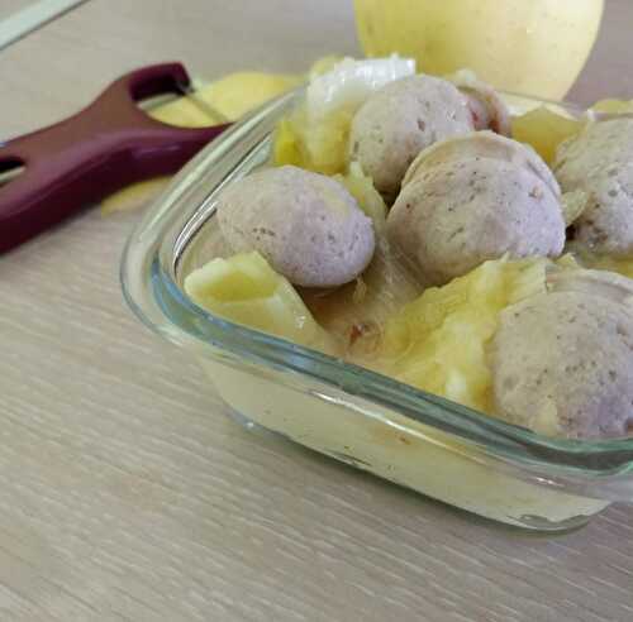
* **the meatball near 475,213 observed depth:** 0.279 m.
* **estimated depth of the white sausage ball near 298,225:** 0.279 m.
